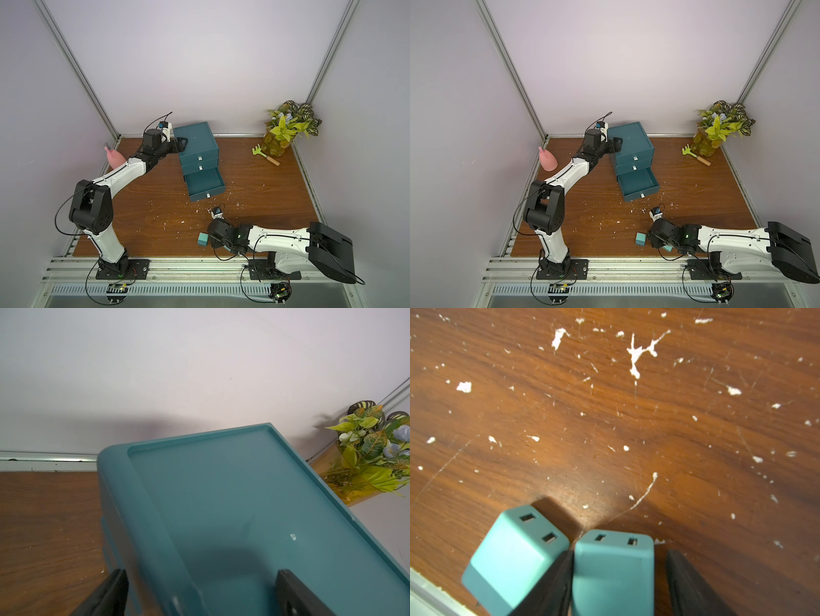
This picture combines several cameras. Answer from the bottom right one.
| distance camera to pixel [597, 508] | 111 mm. |
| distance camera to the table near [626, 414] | 112 mm. |
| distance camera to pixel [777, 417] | 98 mm. |
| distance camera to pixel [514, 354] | 128 mm. |
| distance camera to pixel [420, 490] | 137 mm. |
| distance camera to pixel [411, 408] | 143 mm. |
